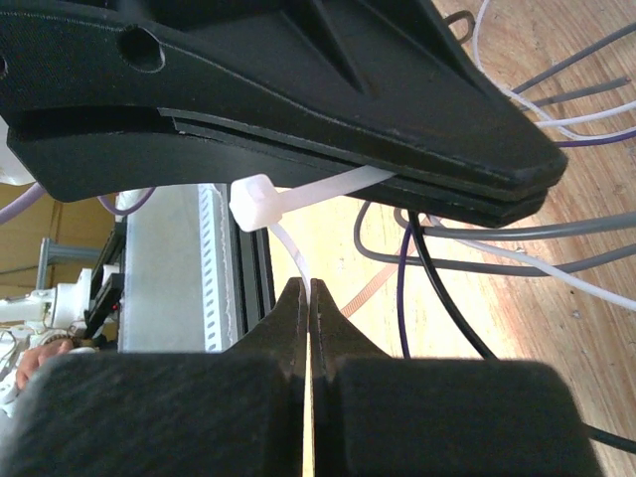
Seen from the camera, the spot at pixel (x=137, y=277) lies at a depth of 648 mm.
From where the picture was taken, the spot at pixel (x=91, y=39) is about 73 mm away.
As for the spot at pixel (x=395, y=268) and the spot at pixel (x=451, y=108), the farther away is the spot at pixel (x=395, y=268).
